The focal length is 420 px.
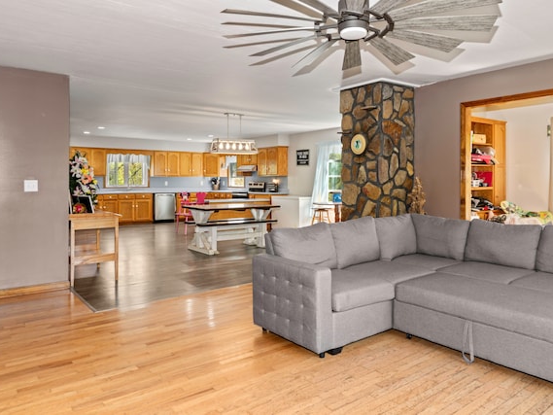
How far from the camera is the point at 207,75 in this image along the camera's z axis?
4948mm

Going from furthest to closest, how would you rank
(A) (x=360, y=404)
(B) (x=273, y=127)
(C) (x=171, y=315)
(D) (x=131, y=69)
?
(B) (x=273, y=127) > (D) (x=131, y=69) > (C) (x=171, y=315) > (A) (x=360, y=404)

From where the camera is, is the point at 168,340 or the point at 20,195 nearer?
the point at 168,340

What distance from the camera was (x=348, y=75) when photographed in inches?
197

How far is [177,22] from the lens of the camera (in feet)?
10.8

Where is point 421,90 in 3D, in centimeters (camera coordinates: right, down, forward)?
(191, -154, 557)

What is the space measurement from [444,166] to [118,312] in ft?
13.5

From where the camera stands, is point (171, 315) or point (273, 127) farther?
point (273, 127)

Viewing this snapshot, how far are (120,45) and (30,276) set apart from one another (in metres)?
2.76

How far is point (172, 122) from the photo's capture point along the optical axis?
8.79 m

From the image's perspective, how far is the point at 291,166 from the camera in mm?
11098

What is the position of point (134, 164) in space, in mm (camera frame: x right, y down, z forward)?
(-4053, -1222, 12170)

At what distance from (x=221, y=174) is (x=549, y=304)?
11.6m

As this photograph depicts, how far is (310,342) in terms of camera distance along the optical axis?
2.96m

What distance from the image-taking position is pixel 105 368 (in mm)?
2817

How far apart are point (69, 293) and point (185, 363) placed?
252cm

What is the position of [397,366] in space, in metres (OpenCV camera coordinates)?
(0.80, 1.06, 2.82)

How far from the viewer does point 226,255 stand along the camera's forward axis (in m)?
7.03

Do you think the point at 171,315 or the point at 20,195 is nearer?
the point at 171,315

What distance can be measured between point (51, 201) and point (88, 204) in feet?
2.30

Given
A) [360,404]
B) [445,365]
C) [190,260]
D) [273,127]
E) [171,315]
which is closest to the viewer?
[360,404]

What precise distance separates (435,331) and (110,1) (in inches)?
128

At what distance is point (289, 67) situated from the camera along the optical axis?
4.64 meters
